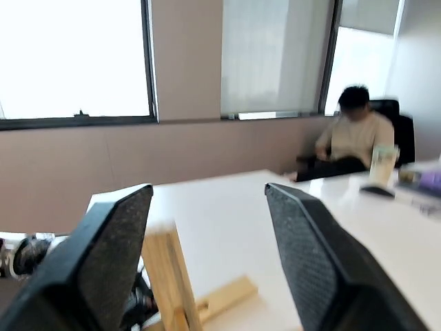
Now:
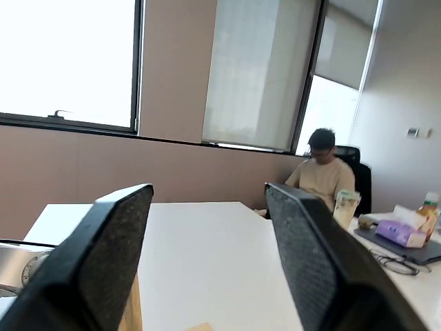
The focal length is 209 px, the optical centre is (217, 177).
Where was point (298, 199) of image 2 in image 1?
on the gripper
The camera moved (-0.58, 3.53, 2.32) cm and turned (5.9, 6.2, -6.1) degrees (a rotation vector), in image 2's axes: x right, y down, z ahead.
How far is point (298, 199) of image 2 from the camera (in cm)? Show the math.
In image 1: it moves with the camera, so can't triangulate
Depth by eye ≈ 7.5 cm
